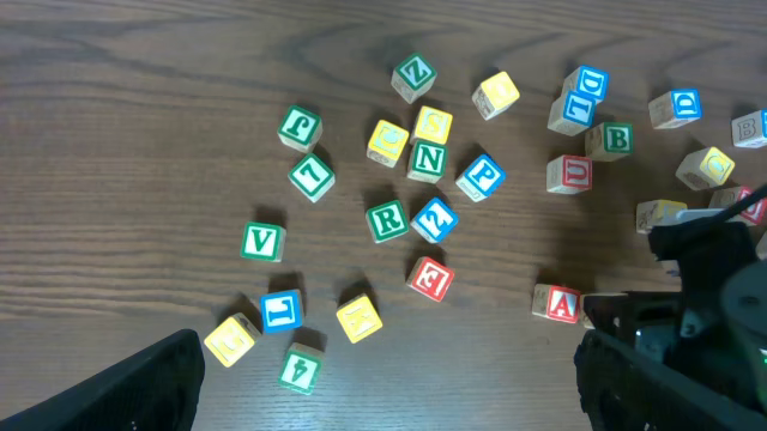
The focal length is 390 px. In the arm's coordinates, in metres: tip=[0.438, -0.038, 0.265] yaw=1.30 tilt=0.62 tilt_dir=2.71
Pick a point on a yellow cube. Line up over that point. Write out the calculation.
Yellow cube: at (357, 316)
Going straight down, the gripper lands at: (351, 299)
Gap right in the image: about 0.005 m
Gap up in the image: about -0.014 m
Image right, in the arm's axes = (cos(yaw), sin(yaw)) = (cos(1.30), sin(1.30)) = (0.267, 0.964)
Image up, in the arm's axes = (-sin(yaw), cos(yaw)) = (-0.964, 0.267)
Move = gap right * image right + gap up * image up = 0.005 * (0.267, 0.964) + (-0.014) * (-0.964, 0.267) = (0.015, 0.001) m
New position = tip + move = (0.438, -0.038) + (0.015, 0.001) = (0.453, -0.037) m
Length of the move = sqrt(0.015^2 + 0.001^2) = 0.015 m
Lined up before moving (within 0.02 m)? 0.015 < 0.02, so yes
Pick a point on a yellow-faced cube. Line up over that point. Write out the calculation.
Yellow-faced cube: at (230, 340)
Going straight down, the gripper lands at: (351, 299)
Gap right in the image: about -0.098 m
Gap up in the image: about -0.035 m
Image right, in the arm's axes = (cos(yaw), sin(yaw)) = (cos(1.30), sin(1.30)) = (0.267, 0.964)
Image up, in the arm's axes = (-sin(yaw), cos(yaw)) = (-0.964, 0.267)
Move = gap right * image right + gap up * image up = -0.098 * (0.267, 0.964) + (-0.035) * (-0.964, 0.267) = (0.008, -0.104) m
New position = tip + move = (0.438, -0.038) + (0.008, -0.104) = (0.446, -0.142) m
Length of the move = sqrt(0.008^2 + (-0.104)^2) = 0.104 m
Lined up before moving (within 0.02 m)? 0.104 >= 0.02, so no
